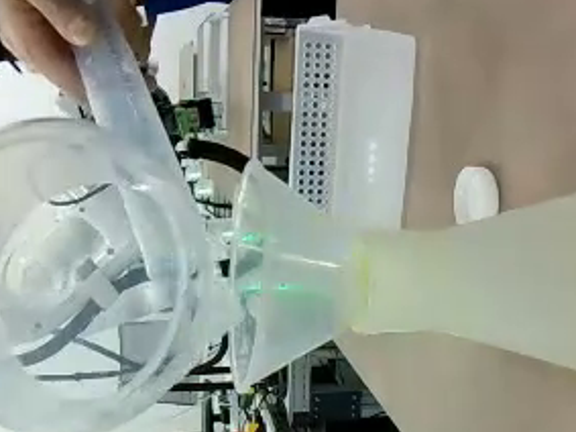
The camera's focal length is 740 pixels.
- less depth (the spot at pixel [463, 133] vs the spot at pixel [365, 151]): the spot at pixel [463, 133]
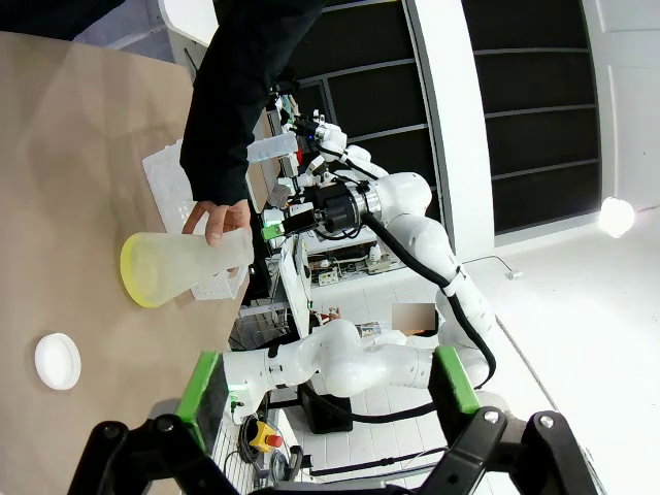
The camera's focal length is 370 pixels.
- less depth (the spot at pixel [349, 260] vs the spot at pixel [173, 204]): the spot at pixel [173, 204]
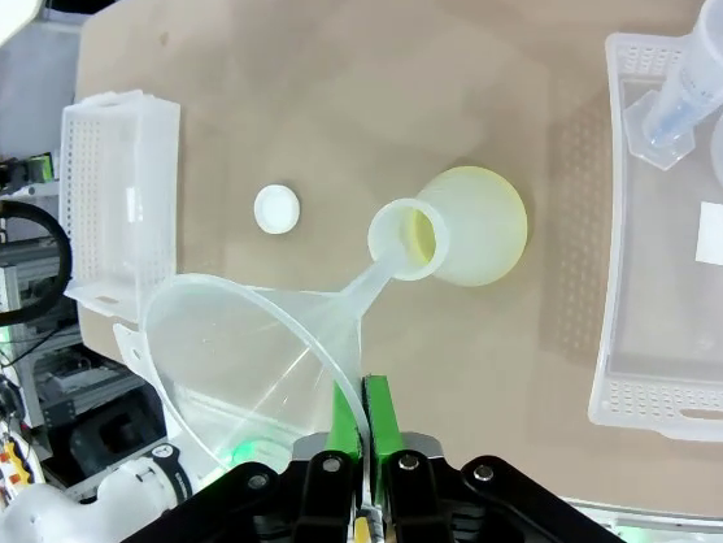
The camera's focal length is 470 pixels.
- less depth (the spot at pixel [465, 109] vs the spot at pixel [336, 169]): the spot at pixel [465, 109]
